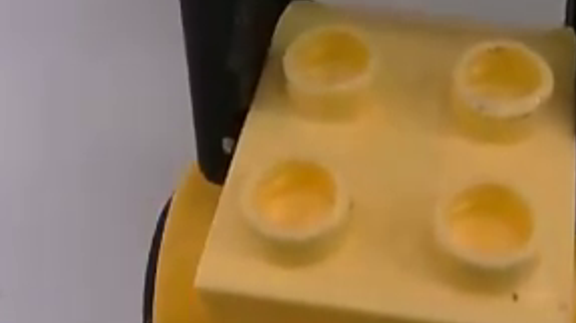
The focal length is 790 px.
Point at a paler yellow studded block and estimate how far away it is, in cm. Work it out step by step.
Location: (388, 253)
Endpoints: (224, 190), (573, 226)
Span in pixels = sqrt((573 - 224)^2 + (226 - 190)^2) = 351 px
Real span ≈ 3.3 cm
Distance = focal length * real span / span in pixels = 790 * 3.3 / 351 = 7.4 cm
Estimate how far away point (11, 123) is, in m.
0.141
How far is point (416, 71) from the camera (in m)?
0.081
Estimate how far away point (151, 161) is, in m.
0.135
